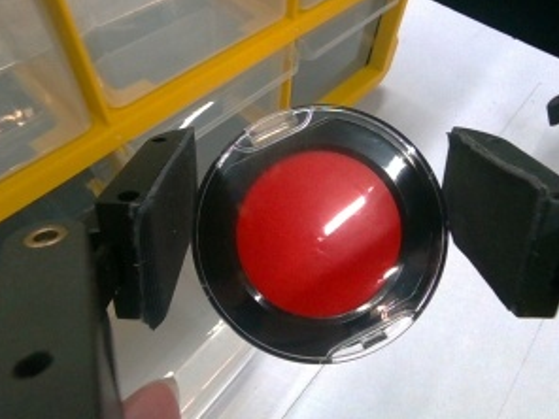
the round red disc physical width: 0.036 meters
depth of the round red disc: 0.088 meters
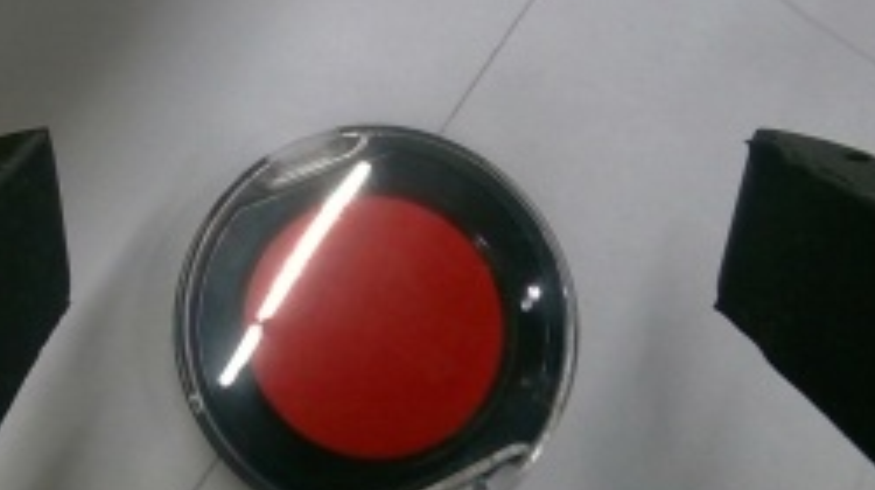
depth of the round red disc: 0.115 meters
